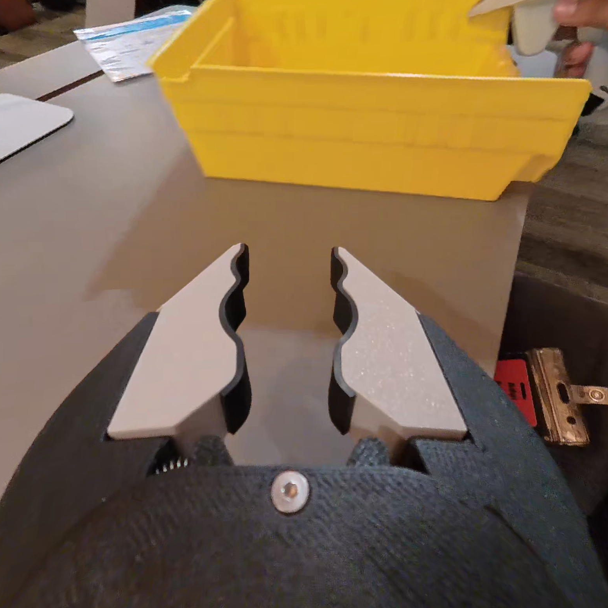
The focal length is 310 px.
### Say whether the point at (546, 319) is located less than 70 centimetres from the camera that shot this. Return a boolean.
true

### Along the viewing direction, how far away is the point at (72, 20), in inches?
114.0 inches

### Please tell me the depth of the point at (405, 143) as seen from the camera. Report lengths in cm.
22.9 centimetres

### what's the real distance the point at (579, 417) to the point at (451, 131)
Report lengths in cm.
23.2 centimetres

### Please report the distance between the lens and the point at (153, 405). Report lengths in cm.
6.9 centimetres

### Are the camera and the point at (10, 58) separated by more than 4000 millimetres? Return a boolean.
false

